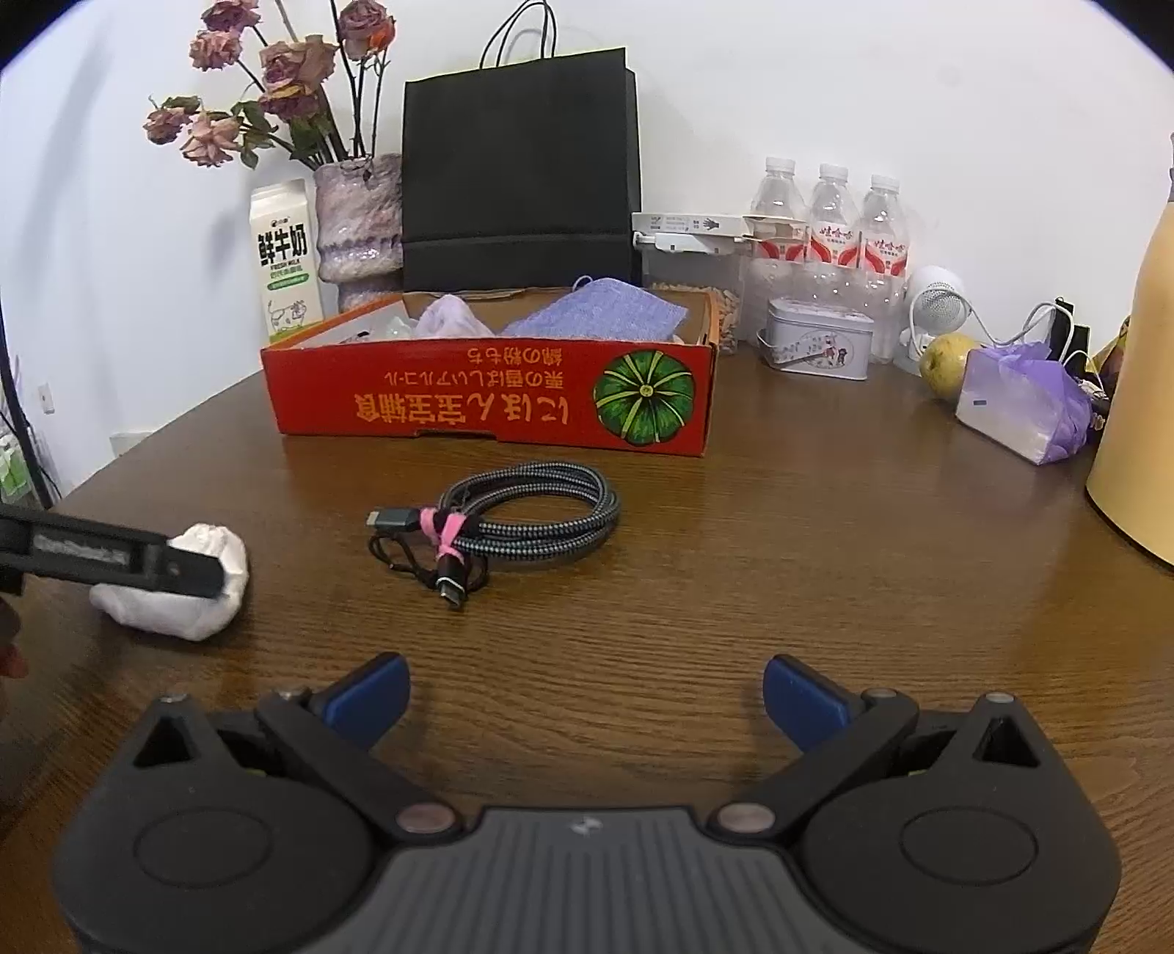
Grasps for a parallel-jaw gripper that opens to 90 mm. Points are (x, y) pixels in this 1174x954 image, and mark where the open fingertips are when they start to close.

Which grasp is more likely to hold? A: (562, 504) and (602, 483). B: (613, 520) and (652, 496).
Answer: A

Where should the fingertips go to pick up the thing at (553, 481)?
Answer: [[572, 516], [643, 514]]

